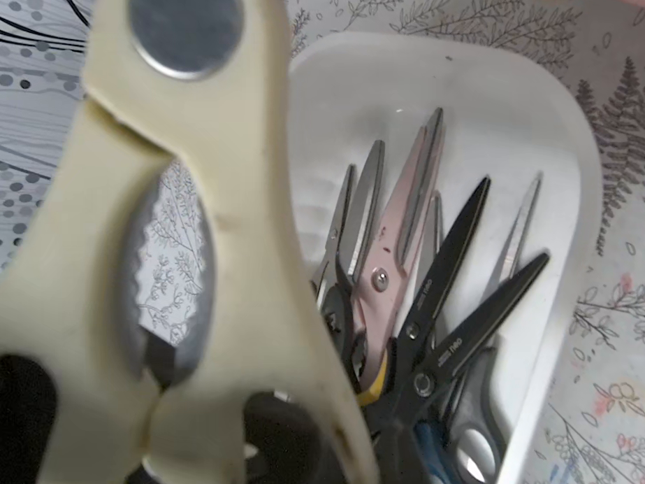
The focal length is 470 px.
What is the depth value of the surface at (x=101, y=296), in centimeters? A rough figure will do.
Depth: 7 cm.
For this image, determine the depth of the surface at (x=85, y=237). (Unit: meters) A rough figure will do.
Its depth is about 0.07 m.
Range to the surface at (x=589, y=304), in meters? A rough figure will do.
0.19 m.
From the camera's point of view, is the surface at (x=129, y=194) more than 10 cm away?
no
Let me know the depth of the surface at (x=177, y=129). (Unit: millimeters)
68 mm.
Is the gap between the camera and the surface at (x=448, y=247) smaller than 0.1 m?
no
